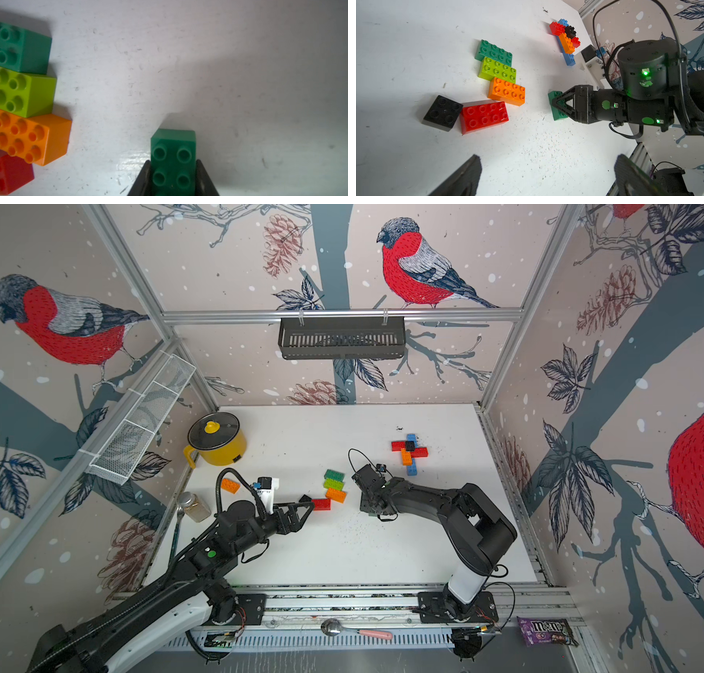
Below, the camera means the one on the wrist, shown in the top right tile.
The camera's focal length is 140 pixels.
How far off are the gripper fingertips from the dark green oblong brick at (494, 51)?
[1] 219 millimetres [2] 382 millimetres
1
